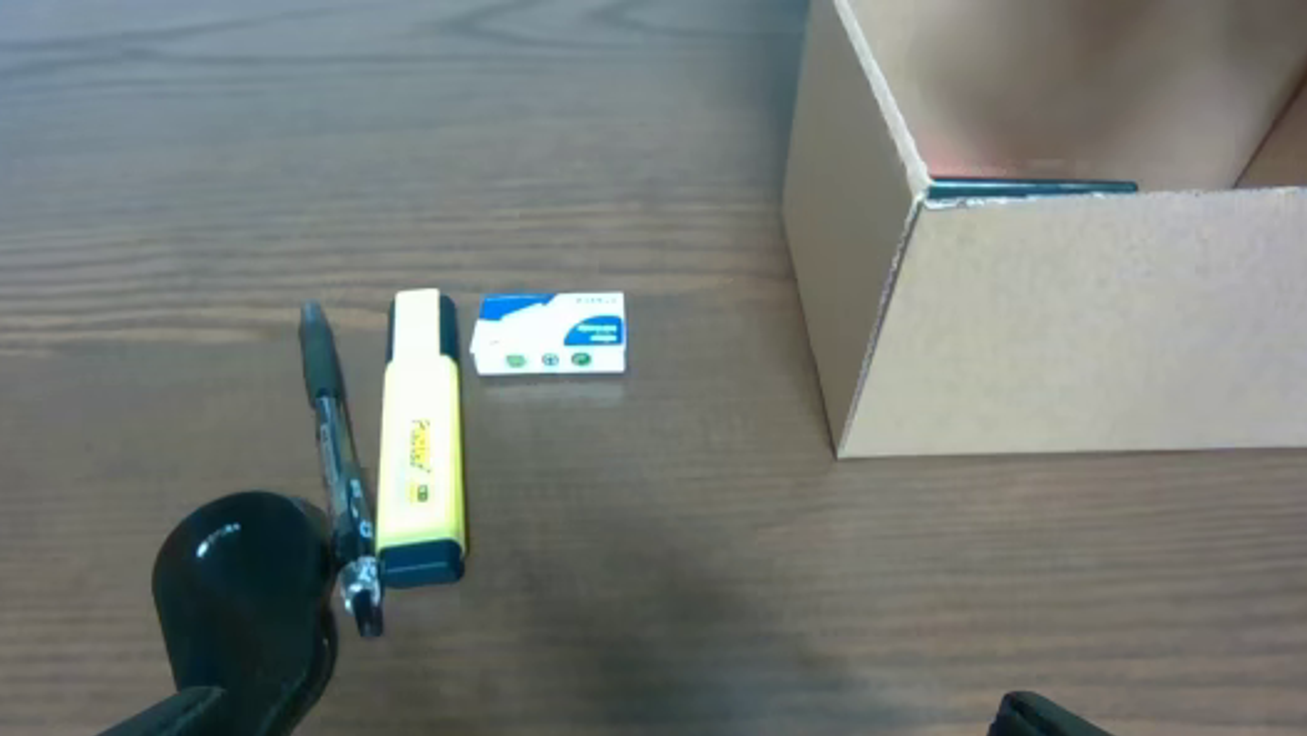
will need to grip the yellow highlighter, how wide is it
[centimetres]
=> 2.5 cm or so.
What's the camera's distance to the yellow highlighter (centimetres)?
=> Depth: 24.9 cm.
